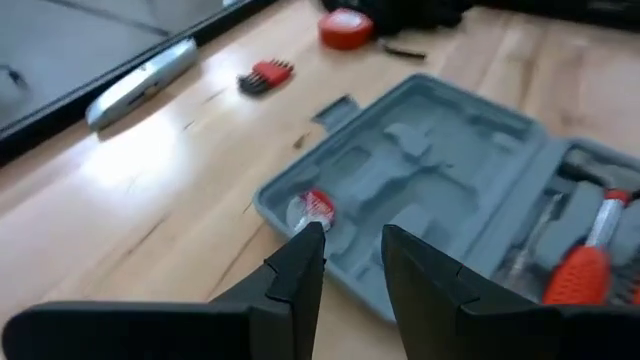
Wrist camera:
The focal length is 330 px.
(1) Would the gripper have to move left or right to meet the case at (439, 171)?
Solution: right
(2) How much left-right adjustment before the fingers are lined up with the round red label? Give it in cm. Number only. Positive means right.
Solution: -1.5
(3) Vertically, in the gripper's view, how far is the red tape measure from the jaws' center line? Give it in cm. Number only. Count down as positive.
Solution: -9.6
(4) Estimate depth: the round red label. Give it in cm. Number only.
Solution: 22.0
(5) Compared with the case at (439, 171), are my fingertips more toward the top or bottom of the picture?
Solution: bottom
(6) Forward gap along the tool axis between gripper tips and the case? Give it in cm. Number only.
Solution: 13.3
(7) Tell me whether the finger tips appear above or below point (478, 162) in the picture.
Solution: below
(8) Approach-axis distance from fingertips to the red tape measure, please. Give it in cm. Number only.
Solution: 32.0
